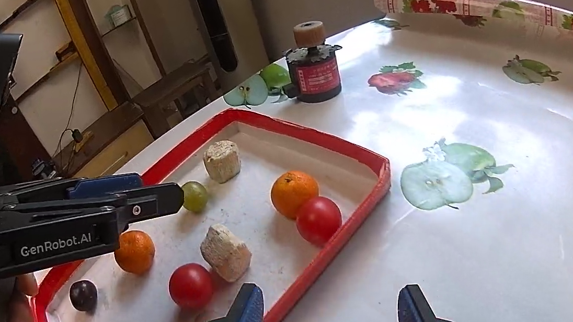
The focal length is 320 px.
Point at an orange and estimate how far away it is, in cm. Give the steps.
Pixel: (292, 189)
Edge pixels: (276, 209), (309, 175)
Size in the image = sqrt((309 - 276)^2 + (209 - 175)^2) = 47 px
True size: about 3.5 cm
Depth = focal length * true size / size in the image = 320 * 3.5 / 47 = 23.8 cm
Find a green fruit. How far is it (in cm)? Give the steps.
Pixel: (196, 196)
Edge pixels: (193, 181), (197, 213)
Size in the image = sqrt((197 - 193)^2 + (213 - 181)^2) = 32 px
True size: about 2.7 cm
Depth = focal length * true size / size in the image = 320 * 2.7 / 32 = 27.0 cm
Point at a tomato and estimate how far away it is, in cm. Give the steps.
Pixel: (318, 217)
Edge pixels: (302, 236), (334, 202)
Size in the image = sqrt((334 - 302)^2 + (236 - 202)^2) = 47 px
True size: about 3.0 cm
Depth = focal length * true size / size in the image = 320 * 3.0 / 47 = 20.4 cm
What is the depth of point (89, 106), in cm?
150.9
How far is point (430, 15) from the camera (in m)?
0.445
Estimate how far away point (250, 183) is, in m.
0.279
